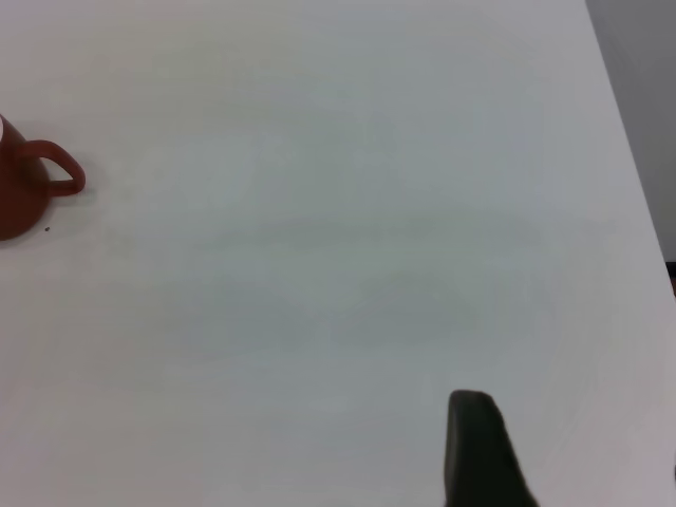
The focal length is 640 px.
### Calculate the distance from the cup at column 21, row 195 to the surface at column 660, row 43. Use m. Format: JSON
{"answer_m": 0.755}

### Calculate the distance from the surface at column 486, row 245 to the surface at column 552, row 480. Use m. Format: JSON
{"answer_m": 0.196}

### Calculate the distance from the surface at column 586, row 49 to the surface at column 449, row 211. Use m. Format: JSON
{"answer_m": 0.261}

